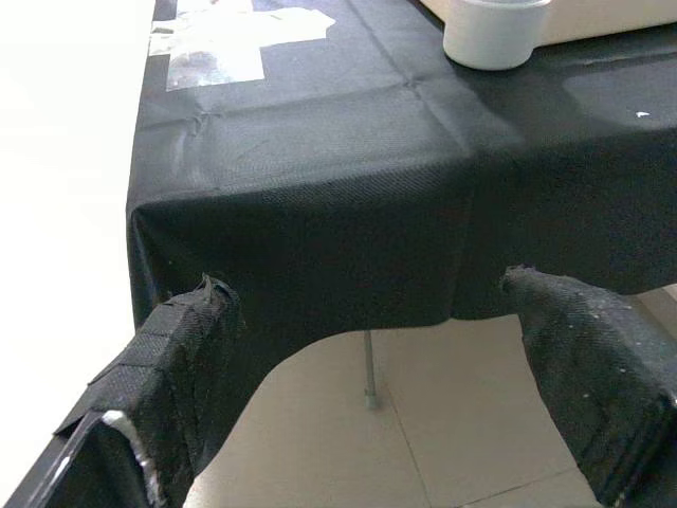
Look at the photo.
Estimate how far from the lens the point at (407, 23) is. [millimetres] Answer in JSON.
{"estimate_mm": 455}
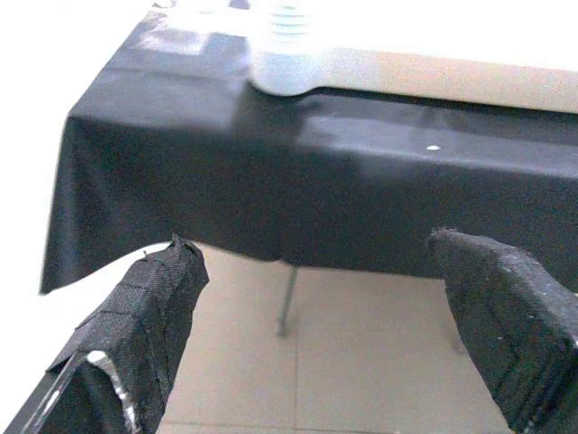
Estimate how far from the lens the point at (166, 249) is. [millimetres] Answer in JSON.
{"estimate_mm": 92}
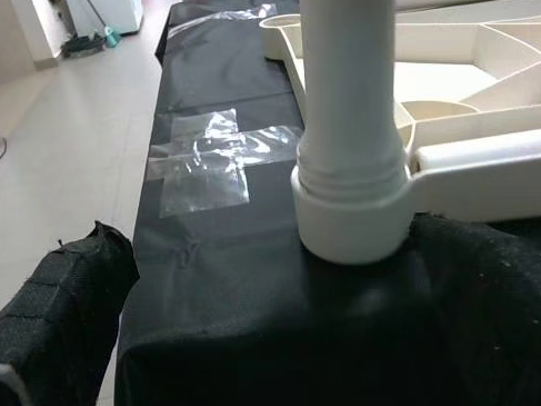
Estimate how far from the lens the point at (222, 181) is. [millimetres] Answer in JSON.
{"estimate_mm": 310}
